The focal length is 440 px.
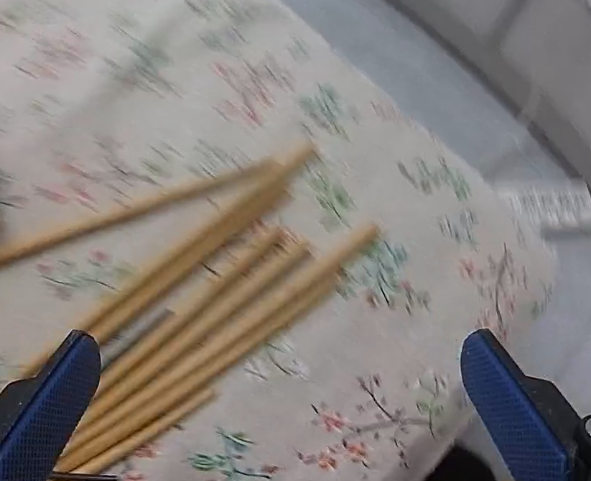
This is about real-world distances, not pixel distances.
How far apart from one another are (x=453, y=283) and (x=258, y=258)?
0.334ft

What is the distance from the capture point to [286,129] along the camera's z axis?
0.24 meters

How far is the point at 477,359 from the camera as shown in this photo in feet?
0.34

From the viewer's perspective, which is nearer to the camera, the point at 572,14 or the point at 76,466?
the point at 76,466

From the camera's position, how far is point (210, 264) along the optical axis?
204 mm

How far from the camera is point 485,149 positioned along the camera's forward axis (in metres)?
0.63

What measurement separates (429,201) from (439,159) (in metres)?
0.03

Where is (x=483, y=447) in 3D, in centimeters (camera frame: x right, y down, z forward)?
(22.2, 24.6, 44.9)

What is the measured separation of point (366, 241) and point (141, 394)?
131 mm

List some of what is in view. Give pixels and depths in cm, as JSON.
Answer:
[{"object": "loose chopsticks", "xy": [204, 288], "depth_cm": 19.9}, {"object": "floral tablecloth", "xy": [284, 462], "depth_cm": 17.4}]

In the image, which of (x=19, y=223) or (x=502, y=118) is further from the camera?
(x=502, y=118)

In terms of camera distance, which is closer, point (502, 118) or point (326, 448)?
point (326, 448)

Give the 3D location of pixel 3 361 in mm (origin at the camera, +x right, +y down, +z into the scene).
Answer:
(-134, 58, 166)

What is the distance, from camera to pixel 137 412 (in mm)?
170

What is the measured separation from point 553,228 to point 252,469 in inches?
22.08

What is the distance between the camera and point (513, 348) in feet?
0.69

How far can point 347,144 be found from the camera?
0.802 feet

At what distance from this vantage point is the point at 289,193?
0.740 feet
